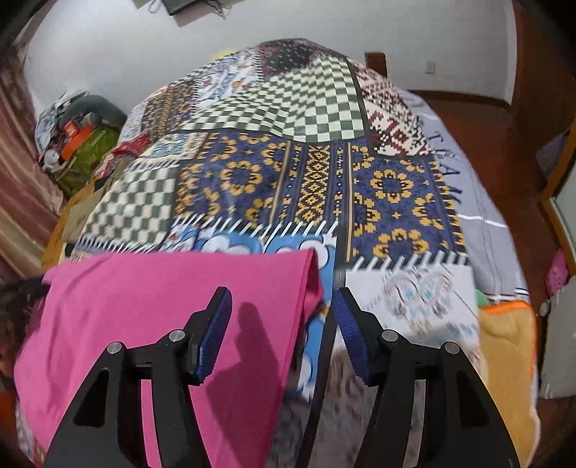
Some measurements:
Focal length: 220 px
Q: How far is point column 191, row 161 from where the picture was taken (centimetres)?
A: 22.5 cm
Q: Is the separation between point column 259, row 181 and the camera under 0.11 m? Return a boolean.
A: false
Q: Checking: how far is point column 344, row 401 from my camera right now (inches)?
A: 4.0 in
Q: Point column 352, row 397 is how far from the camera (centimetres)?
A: 10.2 cm
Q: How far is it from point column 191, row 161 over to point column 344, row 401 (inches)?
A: 10.3 in
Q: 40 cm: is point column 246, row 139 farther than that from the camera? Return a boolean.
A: false
